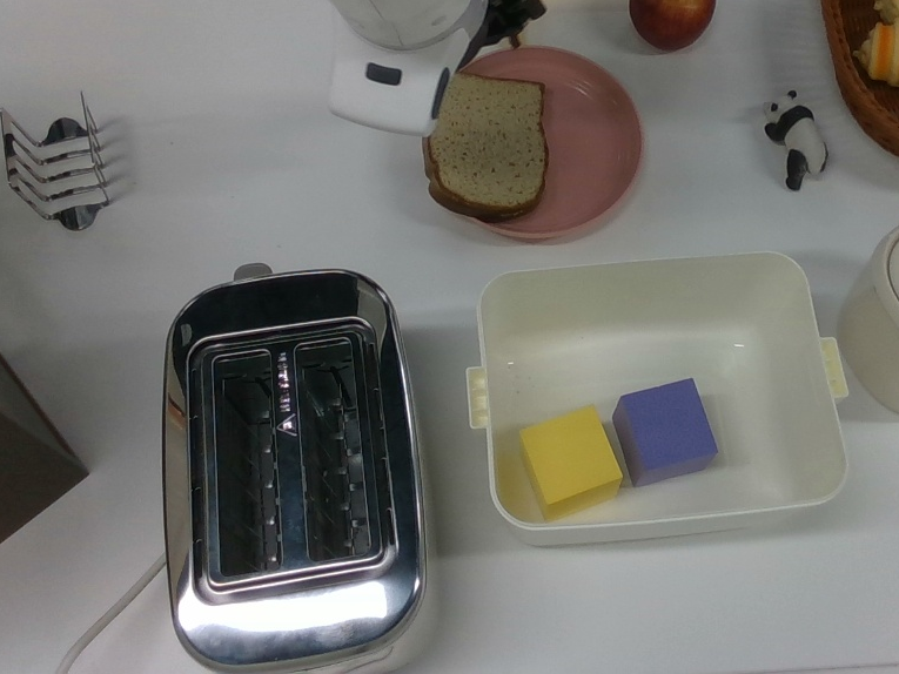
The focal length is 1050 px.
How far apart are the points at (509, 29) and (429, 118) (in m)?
0.171
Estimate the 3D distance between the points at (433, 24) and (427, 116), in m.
0.058
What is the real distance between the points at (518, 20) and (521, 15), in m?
0.004
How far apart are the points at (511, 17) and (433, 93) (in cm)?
17.8
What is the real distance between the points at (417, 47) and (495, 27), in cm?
15.5
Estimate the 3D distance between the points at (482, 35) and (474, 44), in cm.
1.1
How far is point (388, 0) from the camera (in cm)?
52.9
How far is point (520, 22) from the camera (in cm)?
77.1
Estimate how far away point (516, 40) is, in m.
0.802
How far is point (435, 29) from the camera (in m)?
0.596
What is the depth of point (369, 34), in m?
0.603
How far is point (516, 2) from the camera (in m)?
0.731
